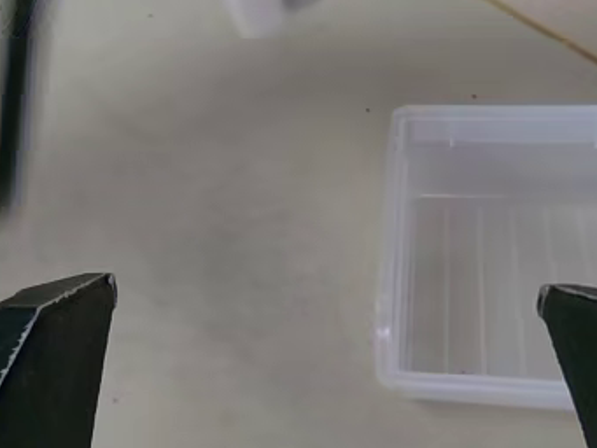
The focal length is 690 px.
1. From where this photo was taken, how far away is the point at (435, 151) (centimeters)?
28.5
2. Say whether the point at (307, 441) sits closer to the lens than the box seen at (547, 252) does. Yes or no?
yes
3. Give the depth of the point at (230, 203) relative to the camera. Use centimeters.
29.1
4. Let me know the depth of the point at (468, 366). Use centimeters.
23.5
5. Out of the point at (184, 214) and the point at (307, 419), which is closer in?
point at (307, 419)
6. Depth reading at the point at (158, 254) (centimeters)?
27.9
